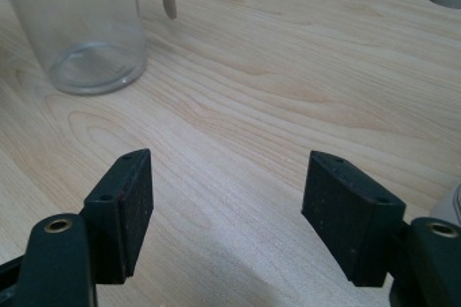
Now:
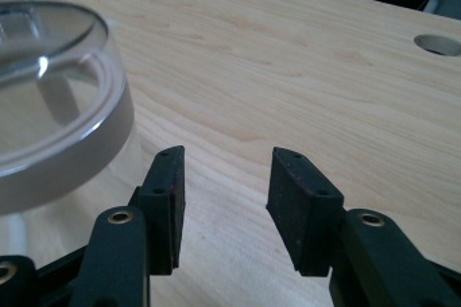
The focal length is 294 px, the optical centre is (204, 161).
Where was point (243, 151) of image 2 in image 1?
[252, 82]
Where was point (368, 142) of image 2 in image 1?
[372, 78]
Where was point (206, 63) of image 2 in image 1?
[219, 13]
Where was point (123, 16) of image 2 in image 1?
out of view
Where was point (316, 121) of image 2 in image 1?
[323, 61]
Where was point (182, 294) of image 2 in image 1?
[194, 187]
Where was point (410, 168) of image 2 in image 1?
[411, 100]
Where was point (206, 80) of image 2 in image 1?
[219, 26]
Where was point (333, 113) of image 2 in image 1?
[340, 55]
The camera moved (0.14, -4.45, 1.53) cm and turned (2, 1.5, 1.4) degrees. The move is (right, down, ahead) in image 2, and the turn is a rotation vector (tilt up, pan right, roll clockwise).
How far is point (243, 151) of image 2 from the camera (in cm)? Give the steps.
Match in image 1: (252, 82)
Lens distortion: small
With the camera's turn undone = (252, 82) rotated by (-2, -1.5, -1.4) degrees = (242, 92)
Parallax in y = 92 - 151 = -59 px
Pixels from centre = 92 - 161 = -69 px
Depth = (focal length · move down - pixels from centre · move ahead) / parallax = (294 · (-4.45) - (-69) · 1.53) / (-59) = (-1308.3 - (-105.57)) / (-59) = -1202.73 / (-59) = 20.4 cm
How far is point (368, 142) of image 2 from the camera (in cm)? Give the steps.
Match in image 1: (372, 78)
Lens distortion: small
With the camera's turn undone = (372, 78) rotated by (-2, -1.5, -1.4) degrees = (359, 86)
Parallax in y = 86 - 142 = -56 px
Pixels from centre = 86 - 161 = -75 px
Depth = (focal length · move down - pixels from centre · move ahead) / parallax = (294 · (-4.45) - (-75) · 1.53) / (-56) = (-1308.3 - (-114.75)) / (-56) = -1193.55 / (-56) = 21.3 cm
